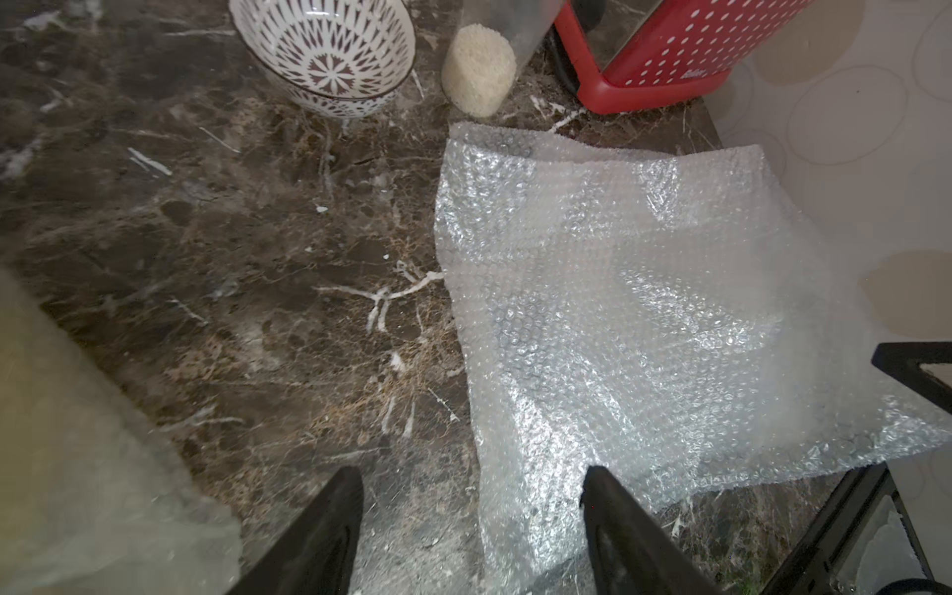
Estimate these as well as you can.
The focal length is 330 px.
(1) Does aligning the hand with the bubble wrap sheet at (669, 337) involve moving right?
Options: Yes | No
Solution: Yes
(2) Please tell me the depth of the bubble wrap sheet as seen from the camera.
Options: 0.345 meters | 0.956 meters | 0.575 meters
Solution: 0.345 meters
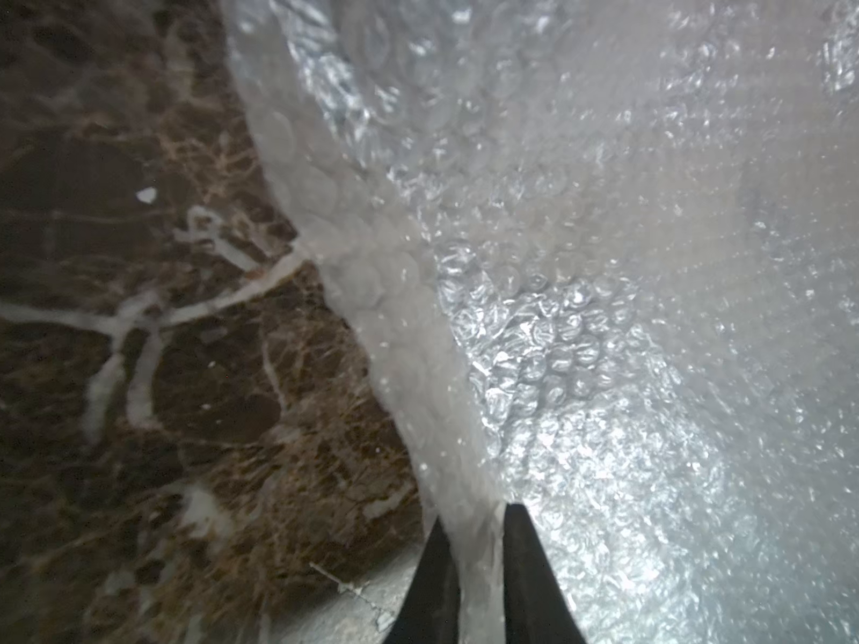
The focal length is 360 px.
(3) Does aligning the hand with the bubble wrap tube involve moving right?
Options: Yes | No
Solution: Yes
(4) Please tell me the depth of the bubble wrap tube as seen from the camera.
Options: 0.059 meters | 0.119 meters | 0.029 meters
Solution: 0.119 meters
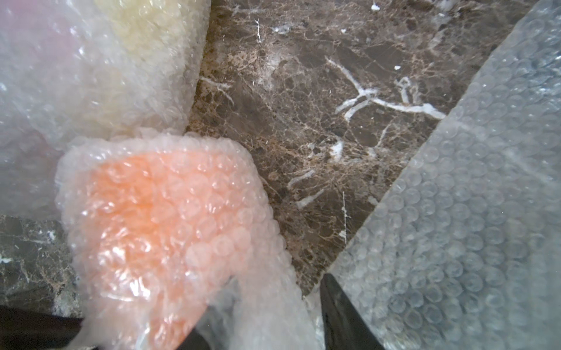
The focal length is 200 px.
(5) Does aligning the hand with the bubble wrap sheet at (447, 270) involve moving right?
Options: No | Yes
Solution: Yes
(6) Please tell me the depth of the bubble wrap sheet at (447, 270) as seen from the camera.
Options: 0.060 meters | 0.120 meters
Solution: 0.120 meters
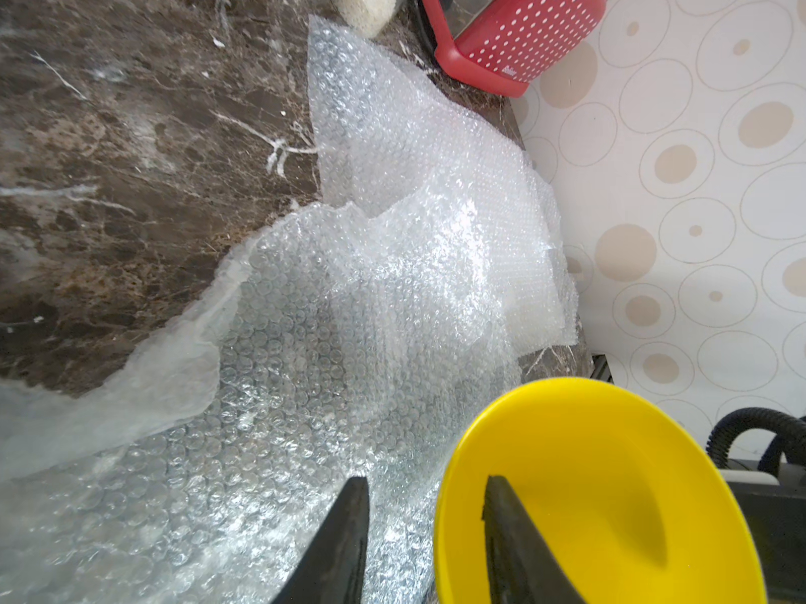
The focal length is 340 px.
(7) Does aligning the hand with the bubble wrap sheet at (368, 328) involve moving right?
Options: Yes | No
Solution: No
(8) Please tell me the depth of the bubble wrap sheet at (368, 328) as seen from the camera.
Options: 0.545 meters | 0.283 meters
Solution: 0.283 meters
